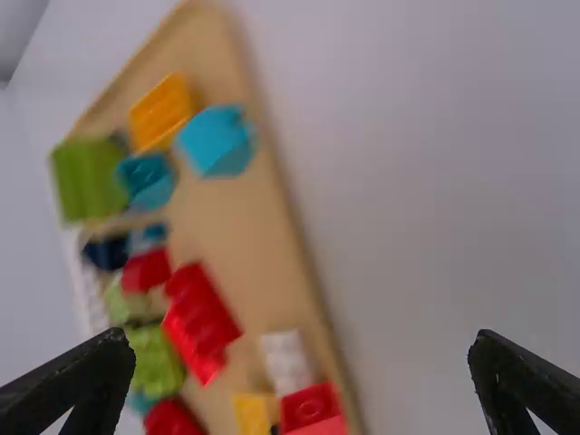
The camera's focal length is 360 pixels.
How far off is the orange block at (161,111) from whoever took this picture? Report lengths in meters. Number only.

0.225

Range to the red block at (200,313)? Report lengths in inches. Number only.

9.7

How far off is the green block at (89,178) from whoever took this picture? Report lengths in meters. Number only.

0.254

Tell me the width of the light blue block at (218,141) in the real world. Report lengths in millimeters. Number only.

43

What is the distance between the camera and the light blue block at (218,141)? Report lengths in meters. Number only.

0.197

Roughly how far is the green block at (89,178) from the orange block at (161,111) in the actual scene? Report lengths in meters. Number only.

0.080

